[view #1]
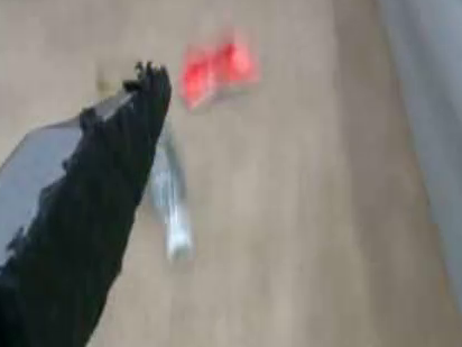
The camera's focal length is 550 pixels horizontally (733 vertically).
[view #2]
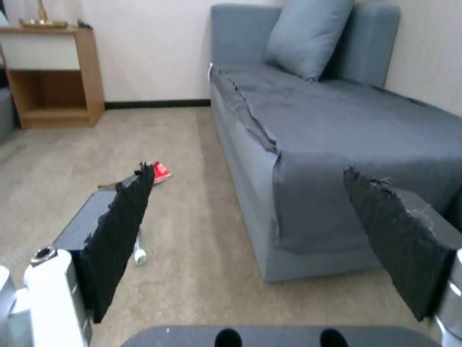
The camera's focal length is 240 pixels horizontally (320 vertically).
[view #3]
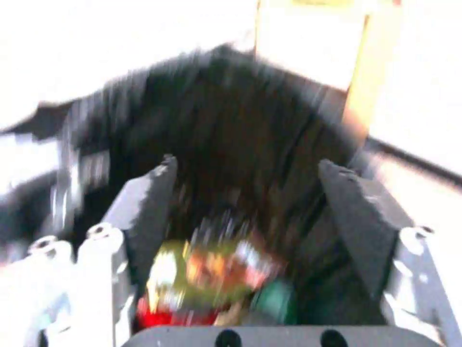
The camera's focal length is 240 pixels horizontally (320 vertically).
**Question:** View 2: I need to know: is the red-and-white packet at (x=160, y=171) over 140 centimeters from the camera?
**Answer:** no

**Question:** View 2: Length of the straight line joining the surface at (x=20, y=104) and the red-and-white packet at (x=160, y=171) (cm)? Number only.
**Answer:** 104.6

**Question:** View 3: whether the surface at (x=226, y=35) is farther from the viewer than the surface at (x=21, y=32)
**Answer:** yes

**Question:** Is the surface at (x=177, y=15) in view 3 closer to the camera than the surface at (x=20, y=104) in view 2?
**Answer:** yes

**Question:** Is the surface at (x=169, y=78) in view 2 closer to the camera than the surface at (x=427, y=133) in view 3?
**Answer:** no

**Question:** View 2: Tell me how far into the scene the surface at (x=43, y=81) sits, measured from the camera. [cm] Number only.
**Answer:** 161.1

